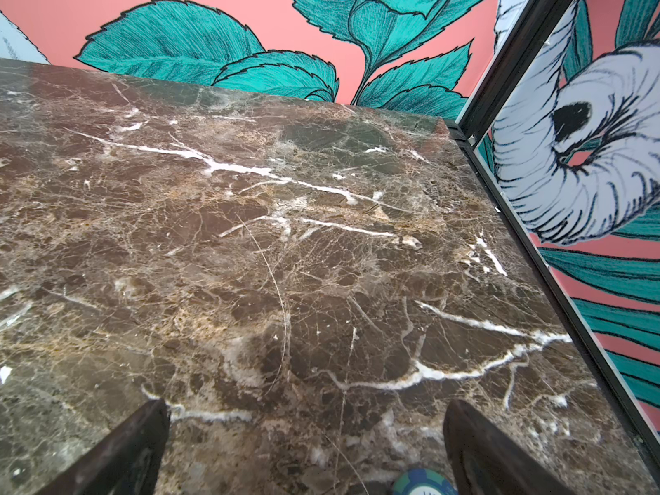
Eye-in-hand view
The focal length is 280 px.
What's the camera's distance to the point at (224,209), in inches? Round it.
The camera is 9 in from the point at (224,209).
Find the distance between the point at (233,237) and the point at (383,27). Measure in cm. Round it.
Close to 32 cm.
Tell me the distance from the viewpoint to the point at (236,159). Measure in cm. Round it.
Depth: 26 cm.
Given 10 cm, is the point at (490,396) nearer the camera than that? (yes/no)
No
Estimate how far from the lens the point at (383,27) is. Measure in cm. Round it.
It's 36 cm away.
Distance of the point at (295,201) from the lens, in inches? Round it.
Estimated at 10 in.
